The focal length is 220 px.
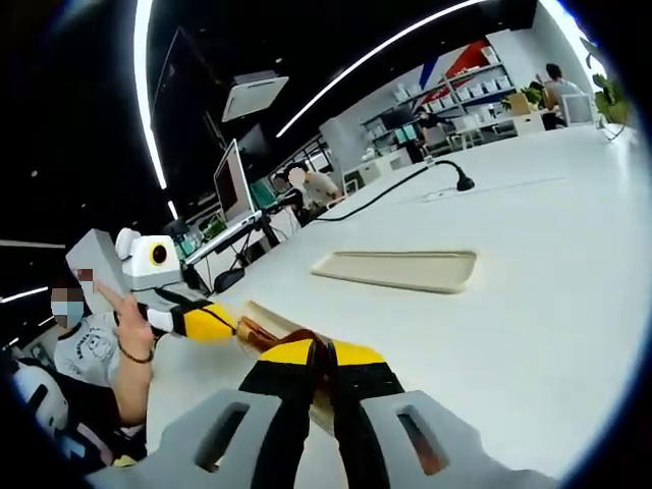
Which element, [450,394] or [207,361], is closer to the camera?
[450,394]

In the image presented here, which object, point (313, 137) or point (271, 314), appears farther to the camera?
point (313, 137)

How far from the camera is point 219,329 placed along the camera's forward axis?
170 mm

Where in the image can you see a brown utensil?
(302,334)

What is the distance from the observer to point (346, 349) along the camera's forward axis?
0.09 metres

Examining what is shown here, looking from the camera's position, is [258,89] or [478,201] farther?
[258,89]

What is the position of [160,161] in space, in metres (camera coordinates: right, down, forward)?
(-2.851, -1.454, 2.781)

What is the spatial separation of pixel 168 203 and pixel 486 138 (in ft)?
22.74

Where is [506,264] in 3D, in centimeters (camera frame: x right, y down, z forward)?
(15.6, 1.7, 13.3)

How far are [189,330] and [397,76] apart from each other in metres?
5.58

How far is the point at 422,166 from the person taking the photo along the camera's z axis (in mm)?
768

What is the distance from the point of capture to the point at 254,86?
231.1 cm

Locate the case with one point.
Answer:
(267, 324)

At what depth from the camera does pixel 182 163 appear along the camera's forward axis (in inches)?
136.47

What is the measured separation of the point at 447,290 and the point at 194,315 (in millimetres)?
226

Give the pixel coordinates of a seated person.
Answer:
[102, 357]

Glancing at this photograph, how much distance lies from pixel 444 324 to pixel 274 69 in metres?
3.69

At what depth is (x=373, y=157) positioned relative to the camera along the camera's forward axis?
151.24 inches

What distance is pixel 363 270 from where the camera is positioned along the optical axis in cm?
26.1

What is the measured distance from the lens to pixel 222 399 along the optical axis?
49 millimetres
